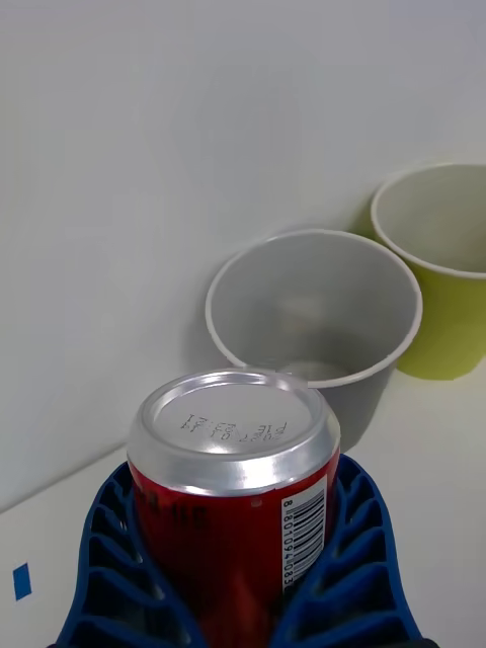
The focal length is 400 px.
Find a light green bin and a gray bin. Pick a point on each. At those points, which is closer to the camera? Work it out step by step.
Light green bin: pixel (446, 274), depth ≈ 38.6 cm
Gray bin: pixel (315, 315), depth ≈ 54.1 cm
Compare the depths: 38.6 < 54.1
Closer: light green bin
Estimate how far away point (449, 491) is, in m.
0.470
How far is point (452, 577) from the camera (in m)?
0.411
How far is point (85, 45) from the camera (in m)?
0.281
